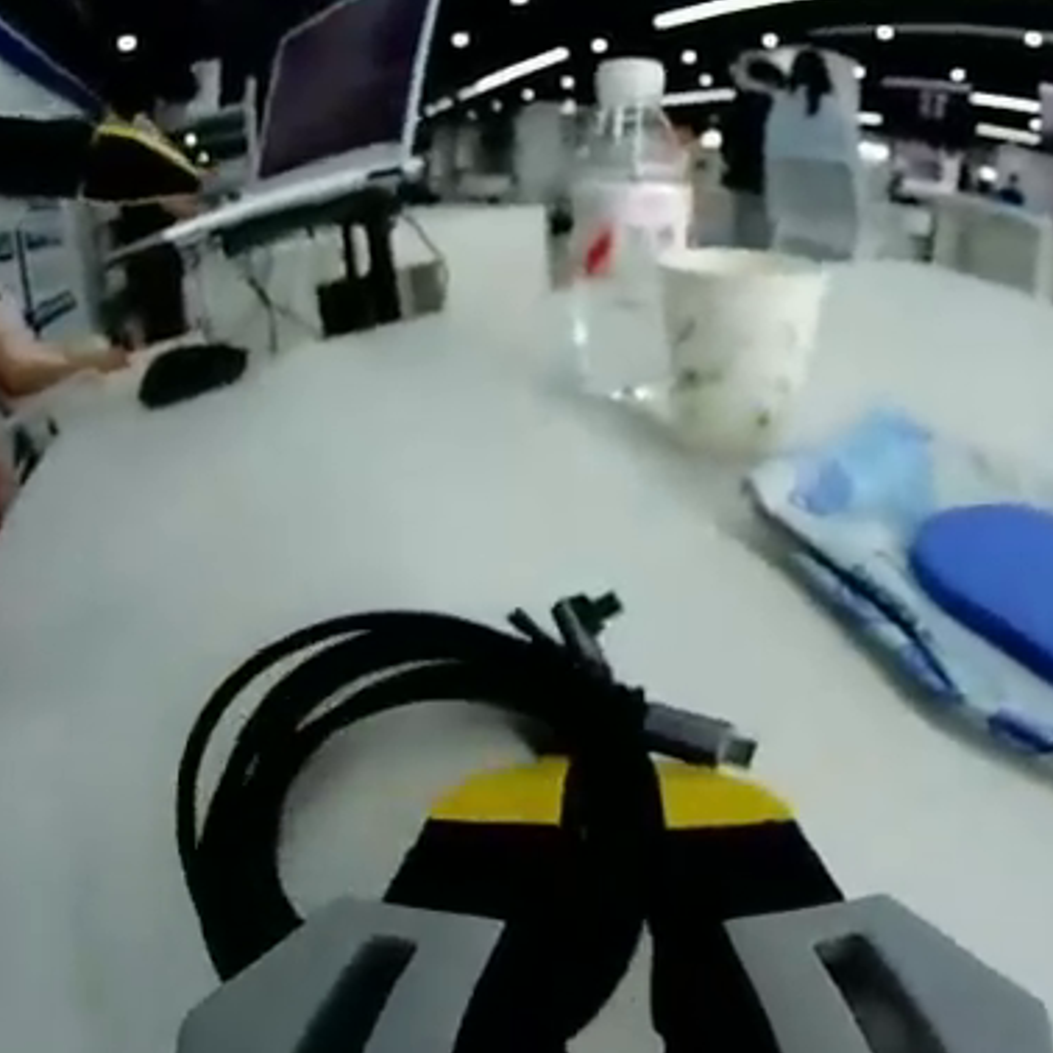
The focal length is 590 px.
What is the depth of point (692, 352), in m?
0.22
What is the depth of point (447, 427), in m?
0.28
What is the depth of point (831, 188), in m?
1.97
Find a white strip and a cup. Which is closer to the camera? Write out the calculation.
White strip: at (522, 71), depth ≈ 412.5 cm
Cup: at (745, 310), depth ≈ 20.7 cm
Compare the depths: 20.7 < 412.5
Answer: cup
